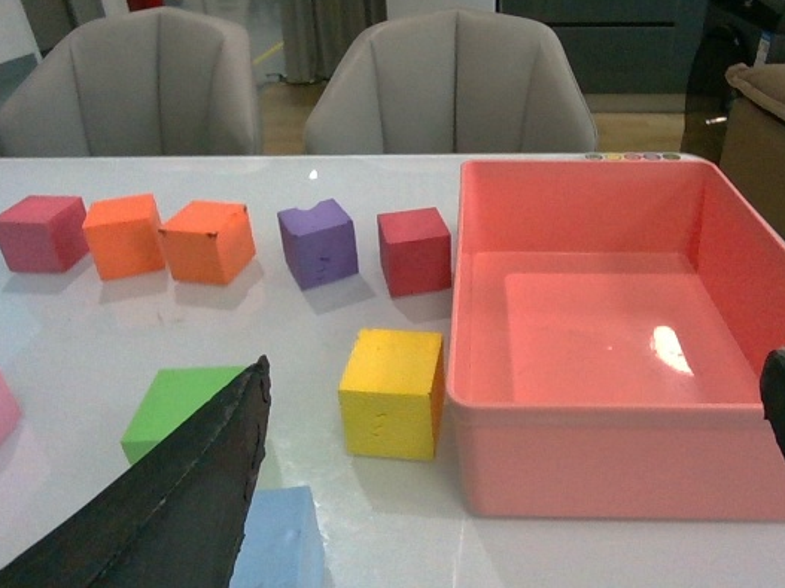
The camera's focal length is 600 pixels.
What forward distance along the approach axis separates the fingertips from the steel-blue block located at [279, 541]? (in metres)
0.098 m.
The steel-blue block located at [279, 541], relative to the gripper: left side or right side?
Left.
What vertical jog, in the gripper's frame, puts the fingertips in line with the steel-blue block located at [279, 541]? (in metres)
Down 0.201 m.
